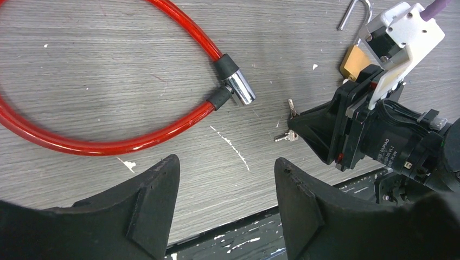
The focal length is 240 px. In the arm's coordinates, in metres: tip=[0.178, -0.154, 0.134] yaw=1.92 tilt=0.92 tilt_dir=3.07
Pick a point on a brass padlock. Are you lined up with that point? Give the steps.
Brass padlock: pixel (355, 62)
Where the gripper would land if lowered straight down: (174, 142)
Error right in the image ~ 0.274 m
Error up in the image ~ 0.111 m
Image right, in the arm's axes = (cos(yaw), sin(yaw)) = (cos(1.92), sin(1.92)) = (-0.342, 0.940)
Image up, in the arm's axes = (-sin(yaw), cos(yaw)) = (-0.940, -0.342)
Move = error right * image right + error up * image up = 0.274 * (-0.342, 0.940) + 0.111 * (-0.940, -0.342) = (-0.198, 0.220) m
Goal = tip + move = (0.178, -0.154) + (-0.198, 0.220) = (-0.020, 0.066) m
Distance to move = sqrt((-0.198)**2 + 0.220**2) = 0.296 m
Lined up (within 0.02 m)? 0.296 >= 0.02, so no
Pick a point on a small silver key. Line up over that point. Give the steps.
Small silver key: pixel (289, 136)
Where the gripper would land if lowered straight down: (174, 142)
Error right in the image ~ 0.162 m
Error up in the image ~ 0.000 m
Image right, in the arm's axes = (cos(yaw), sin(yaw)) = (cos(1.92), sin(1.92)) = (-0.342, 0.940)
Image up, in the arm's axes = (-sin(yaw), cos(yaw)) = (-0.940, -0.342)
Move = error right * image right + error up * image up = 0.162 * (-0.342, 0.940) + 0.000 * (-0.940, -0.342) = (-0.055, 0.152) m
Goal = tip + move = (0.178, -0.154) + (-0.055, 0.152) = (0.123, -0.002) m
Distance to move = sqrt((-0.055)**2 + 0.152**2) = 0.162 m
Lined up before the move (within 0.02 m)? 0.162 >= 0.02, so no
